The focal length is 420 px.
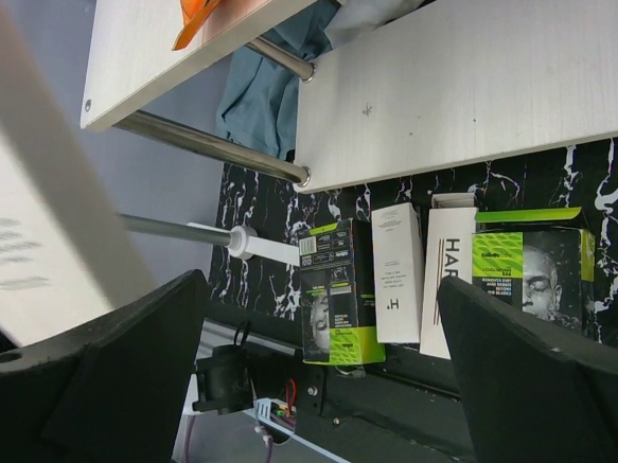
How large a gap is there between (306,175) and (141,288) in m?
0.413

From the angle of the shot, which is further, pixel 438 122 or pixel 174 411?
pixel 438 122

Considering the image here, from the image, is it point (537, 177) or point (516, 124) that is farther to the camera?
point (537, 177)

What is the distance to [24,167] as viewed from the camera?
136 millimetres

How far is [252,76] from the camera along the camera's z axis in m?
0.827

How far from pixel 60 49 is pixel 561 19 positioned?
2.417 ft

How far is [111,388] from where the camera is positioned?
86 millimetres

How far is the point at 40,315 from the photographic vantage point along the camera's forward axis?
0.575ft

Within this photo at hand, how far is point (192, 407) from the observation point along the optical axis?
53.2 centimetres

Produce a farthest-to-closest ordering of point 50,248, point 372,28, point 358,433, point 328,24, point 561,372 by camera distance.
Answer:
1. point 328,24
2. point 372,28
3. point 358,433
4. point 50,248
5. point 561,372

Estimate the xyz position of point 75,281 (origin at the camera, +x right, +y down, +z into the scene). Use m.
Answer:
(-0.090, 0.019, 0.161)

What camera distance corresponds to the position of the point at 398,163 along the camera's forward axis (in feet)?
1.568

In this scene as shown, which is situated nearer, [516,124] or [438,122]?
[516,124]

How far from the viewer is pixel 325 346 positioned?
533 mm

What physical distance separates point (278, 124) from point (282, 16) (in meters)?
0.497

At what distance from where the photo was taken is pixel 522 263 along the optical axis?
0.377 metres

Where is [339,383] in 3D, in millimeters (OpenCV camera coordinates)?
(43, 209, 570)

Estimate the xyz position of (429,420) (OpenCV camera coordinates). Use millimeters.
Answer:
(140, 218, 472)

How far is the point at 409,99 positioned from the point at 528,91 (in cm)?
13.3

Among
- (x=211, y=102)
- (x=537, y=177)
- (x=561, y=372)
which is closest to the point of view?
(x=561, y=372)

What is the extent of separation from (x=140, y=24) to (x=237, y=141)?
457 millimetres

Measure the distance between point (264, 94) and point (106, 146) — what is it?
0.990 feet

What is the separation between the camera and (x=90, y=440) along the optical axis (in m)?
0.079
